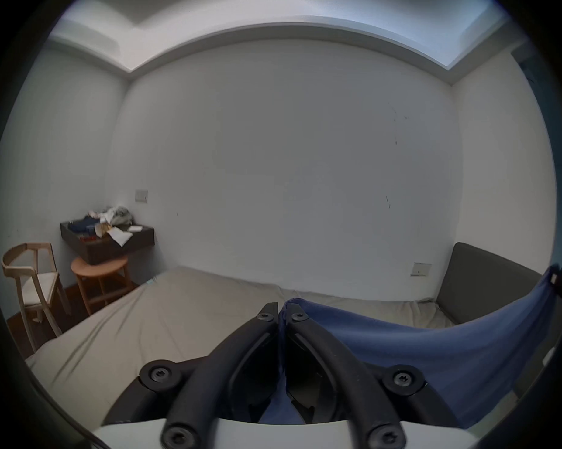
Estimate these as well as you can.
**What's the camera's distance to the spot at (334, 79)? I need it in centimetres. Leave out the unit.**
88.8

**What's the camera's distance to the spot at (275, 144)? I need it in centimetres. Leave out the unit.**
100.1

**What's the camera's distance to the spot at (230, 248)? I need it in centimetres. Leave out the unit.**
112.3

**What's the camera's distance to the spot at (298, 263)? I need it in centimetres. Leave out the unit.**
108.0

